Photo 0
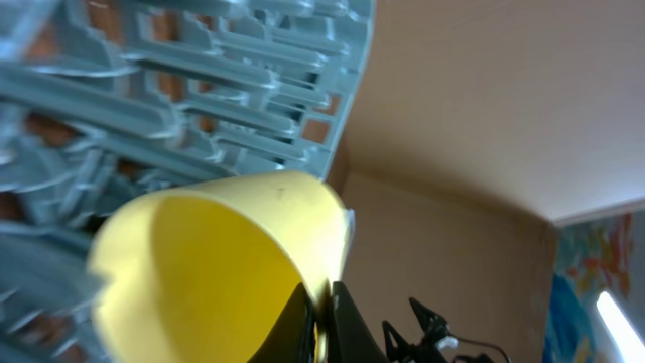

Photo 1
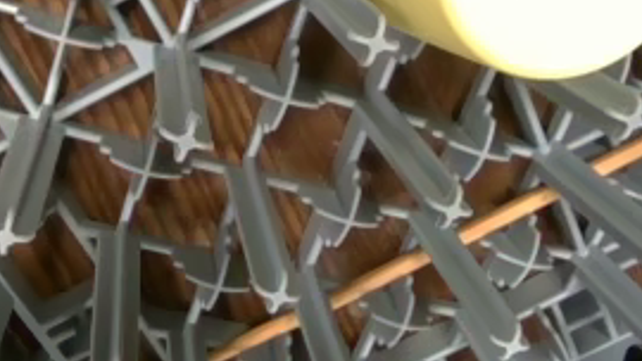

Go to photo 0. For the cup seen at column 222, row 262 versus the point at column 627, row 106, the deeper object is the point at column 627, row 106.
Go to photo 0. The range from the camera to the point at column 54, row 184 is 14.6cm.
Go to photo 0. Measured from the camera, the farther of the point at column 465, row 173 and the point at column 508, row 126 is the point at column 465, row 173.
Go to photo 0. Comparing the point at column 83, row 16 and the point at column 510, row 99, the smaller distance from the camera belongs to the point at column 83, row 16.
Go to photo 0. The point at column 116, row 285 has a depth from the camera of 11.5cm.
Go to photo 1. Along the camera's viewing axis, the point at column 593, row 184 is 27.3cm out.
